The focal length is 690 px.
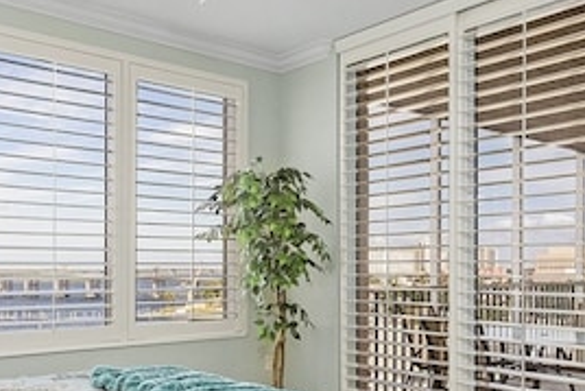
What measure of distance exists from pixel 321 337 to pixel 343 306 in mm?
299

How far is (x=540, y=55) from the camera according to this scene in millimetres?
3598

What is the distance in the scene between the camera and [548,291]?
3403 millimetres

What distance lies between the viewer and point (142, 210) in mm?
4398

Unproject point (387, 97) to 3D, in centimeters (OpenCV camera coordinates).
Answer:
(61, -61, 444)

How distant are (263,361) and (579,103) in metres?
2.73

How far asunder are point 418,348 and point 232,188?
157cm

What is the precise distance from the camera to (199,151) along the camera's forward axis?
4716 millimetres

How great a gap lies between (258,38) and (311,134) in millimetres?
729

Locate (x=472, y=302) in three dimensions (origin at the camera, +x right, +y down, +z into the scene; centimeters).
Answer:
(102, 61, 379)

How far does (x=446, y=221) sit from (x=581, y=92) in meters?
1.02

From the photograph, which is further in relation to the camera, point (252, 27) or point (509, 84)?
point (252, 27)

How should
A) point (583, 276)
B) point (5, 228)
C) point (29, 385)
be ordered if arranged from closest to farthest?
point (29, 385)
point (583, 276)
point (5, 228)

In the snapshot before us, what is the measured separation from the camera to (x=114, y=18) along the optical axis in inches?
170

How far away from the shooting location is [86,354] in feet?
13.3

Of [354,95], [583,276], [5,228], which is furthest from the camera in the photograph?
[354,95]

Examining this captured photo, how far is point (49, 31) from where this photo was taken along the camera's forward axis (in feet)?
13.6

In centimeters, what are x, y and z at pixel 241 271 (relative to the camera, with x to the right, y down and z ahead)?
(-35, 55, 480)

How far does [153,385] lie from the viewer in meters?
2.21

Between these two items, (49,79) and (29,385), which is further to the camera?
(49,79)

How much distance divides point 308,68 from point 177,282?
1.76 meters

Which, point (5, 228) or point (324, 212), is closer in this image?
point (5, 228)

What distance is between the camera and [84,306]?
410cm
